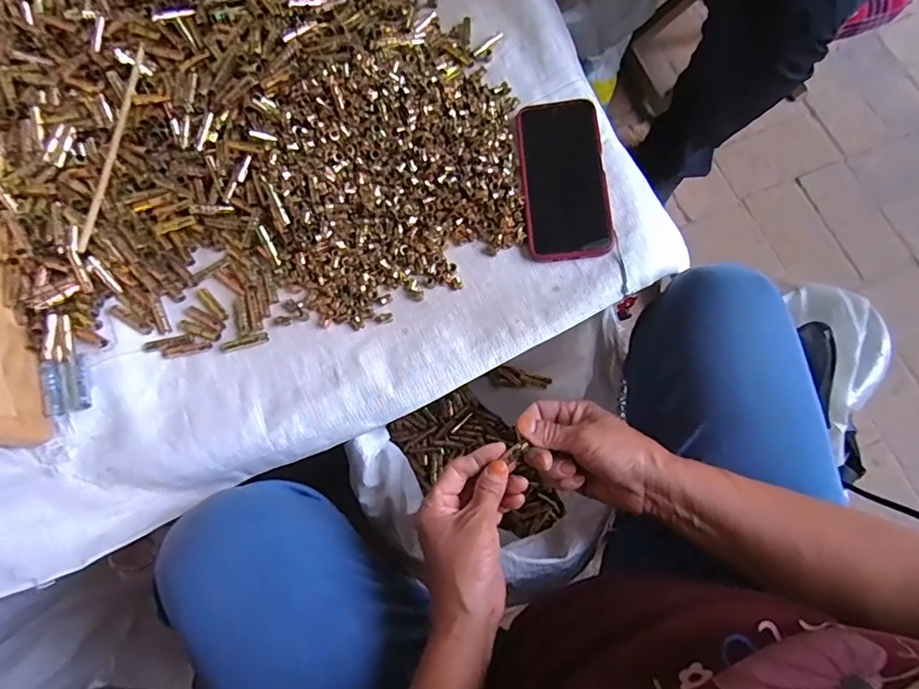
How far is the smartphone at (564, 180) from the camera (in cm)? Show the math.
Opposite edges: (555, 101), (574, 260)
True size parallel to the image plane ≈ 15.5 cm
Size in pixels = √((574 − 555)² + (260 − 101)²) = 160 px
Focal length ≈ 510 px
Depth = focal length × true size ÷ size in pixels = 510 × 15.5 ÷ 160 = 49.4 cm
